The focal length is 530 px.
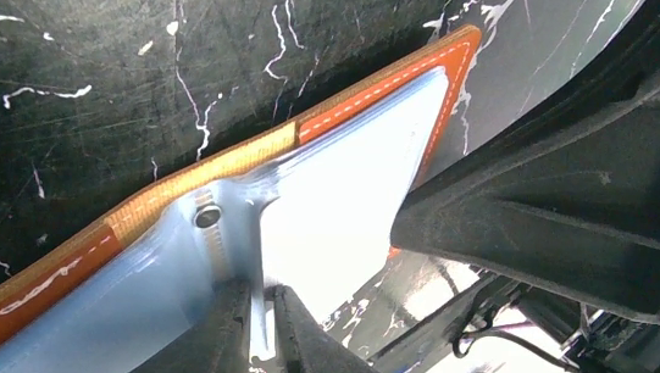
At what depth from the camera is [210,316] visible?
4.31 inches

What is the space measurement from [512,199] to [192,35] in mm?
114

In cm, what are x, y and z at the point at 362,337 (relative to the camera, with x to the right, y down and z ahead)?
(1.7, 8.0, 28.0)

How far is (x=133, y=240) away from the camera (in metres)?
0.101

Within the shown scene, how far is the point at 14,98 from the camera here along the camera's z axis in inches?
2.84

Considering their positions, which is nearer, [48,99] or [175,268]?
[48,99]

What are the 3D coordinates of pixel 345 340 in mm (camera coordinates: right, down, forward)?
(8, 77, 262)

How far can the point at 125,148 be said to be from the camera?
0.092 metres

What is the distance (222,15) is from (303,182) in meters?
0.047

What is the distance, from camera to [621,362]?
0.425 m

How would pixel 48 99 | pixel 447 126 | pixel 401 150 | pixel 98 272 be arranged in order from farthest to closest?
pixel 447 126 > pixel 401 150 > pixel 98 272 > pixel 48 99

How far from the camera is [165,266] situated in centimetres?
10.9

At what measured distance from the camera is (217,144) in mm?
109

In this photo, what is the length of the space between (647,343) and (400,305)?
24.9 centimetres

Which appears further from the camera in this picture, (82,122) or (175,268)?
(175,268)

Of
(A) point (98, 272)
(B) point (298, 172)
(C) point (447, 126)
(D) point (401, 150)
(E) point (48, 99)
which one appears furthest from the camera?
(C) point (447, 126)

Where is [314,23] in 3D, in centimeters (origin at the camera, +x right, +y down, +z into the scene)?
(-0.3, -3.2, 10.7)

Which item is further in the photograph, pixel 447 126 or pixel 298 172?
pixel 447 126

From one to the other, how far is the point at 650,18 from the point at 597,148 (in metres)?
0.034

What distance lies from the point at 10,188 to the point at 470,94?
0.461 feet

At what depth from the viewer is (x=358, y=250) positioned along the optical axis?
6.71 inches

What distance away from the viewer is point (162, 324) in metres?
0.119

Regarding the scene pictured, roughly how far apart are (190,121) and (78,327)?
0.046 m
